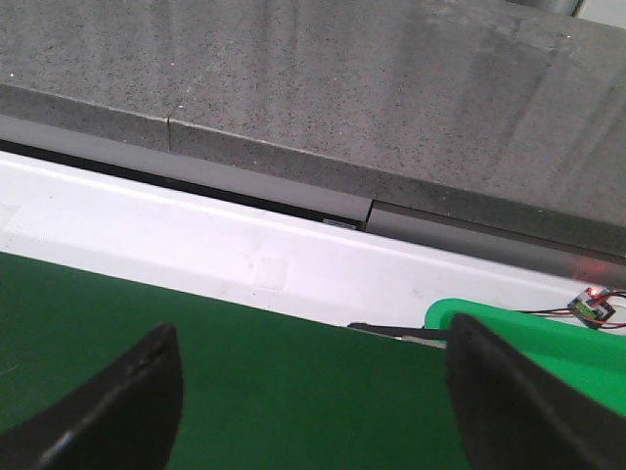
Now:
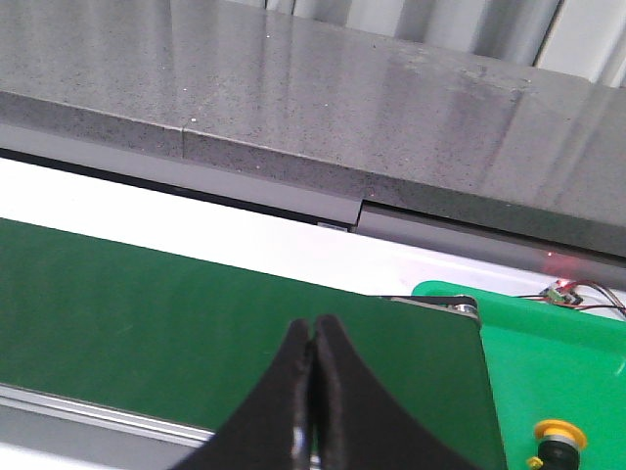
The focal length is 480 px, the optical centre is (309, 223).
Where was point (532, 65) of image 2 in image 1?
[572, 14]
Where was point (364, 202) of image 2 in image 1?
[375, 201]
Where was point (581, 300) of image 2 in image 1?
[613, 311]
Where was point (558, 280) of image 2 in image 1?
[589, 287]
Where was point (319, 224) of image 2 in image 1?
[325, 221]
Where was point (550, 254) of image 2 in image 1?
[583, 258]
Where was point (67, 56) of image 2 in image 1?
[39, 23]
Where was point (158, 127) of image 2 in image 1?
[140, 118]
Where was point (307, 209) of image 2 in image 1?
[311, 204]
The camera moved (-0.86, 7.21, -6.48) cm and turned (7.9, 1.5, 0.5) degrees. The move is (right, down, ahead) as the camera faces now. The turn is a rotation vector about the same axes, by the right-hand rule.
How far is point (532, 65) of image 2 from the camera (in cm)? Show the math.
In image 1: (572, 14)
Lens distortion: small
Without the rotation = (572, 14) rotated by (-7.9, -1.5, -0.5) degrees = (542, 89)
Shift in y = 89 - 65 = 24 px
Pixels from centre = 89 - 223 = -134 px
Depth = (focal length × move down - pixels from centre × move ahead) / shift = (480 × 7.21 - (-134) × (-6.48)) / 24 = (3460.8 - 868.32) / 24 = 2592.48 / 24 = 108.0 cm
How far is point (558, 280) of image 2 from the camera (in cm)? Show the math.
In image 1: (589, 287)
Lens distortion: small
Without the rotation = (589, 287) rotated by (-7.9, -1.5, -0.5) degrees = (581, 352)
Shift in y = 352 - 280 = 72 px
Pixels from centre = 352 - 223 = 129 px
Depth = (focal length × move down - pixels from centre × move ahead) / shift = (480 × 7.21 - 129 × (-6.48)) / 72 = (3460.8 - (-835.92)) / 72 = 4296.72 / 72 = 59.7 cm
